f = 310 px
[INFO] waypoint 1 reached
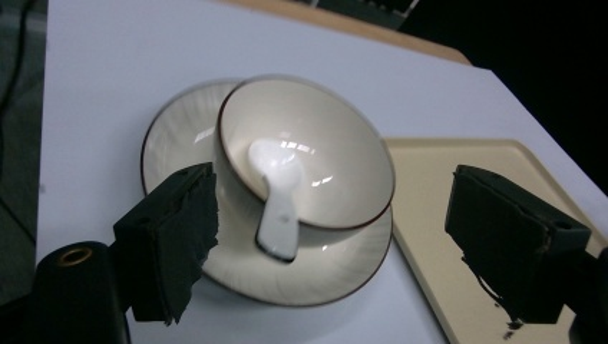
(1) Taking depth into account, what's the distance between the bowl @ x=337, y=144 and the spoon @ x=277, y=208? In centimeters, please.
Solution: About 10.5 cm apart.
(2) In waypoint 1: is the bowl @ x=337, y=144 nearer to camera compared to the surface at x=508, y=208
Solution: No
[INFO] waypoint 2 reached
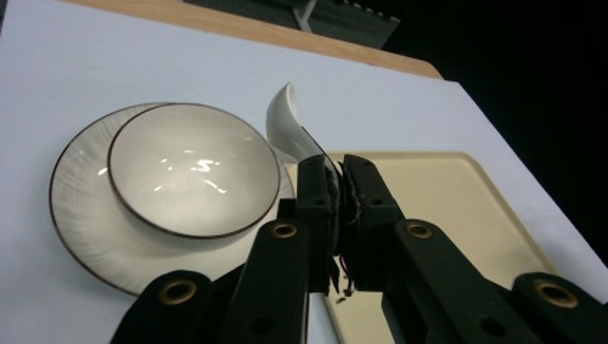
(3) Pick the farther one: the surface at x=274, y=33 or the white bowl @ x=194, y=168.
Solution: The surface at x=274, y=33.
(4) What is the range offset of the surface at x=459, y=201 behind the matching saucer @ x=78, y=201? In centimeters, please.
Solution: by 23.6 cm
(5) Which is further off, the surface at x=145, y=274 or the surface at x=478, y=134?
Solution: It would be the surface at x=478, y=134.
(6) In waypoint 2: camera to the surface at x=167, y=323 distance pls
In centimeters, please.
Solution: The depth is 5.0 cm.
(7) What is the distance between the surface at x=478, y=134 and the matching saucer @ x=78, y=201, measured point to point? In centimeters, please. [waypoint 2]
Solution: It's about 66.6 cm.
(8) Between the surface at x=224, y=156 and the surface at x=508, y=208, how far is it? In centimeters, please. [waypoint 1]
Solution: My estimate is 11.9 cm.
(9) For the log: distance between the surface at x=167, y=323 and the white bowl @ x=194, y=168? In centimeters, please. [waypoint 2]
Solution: Straight line: 22.6 cm.
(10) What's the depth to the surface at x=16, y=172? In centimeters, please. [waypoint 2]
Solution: 22.8 cm from the camera.
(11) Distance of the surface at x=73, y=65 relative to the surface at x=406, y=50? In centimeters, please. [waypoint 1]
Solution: Looks like 50.0 cm.
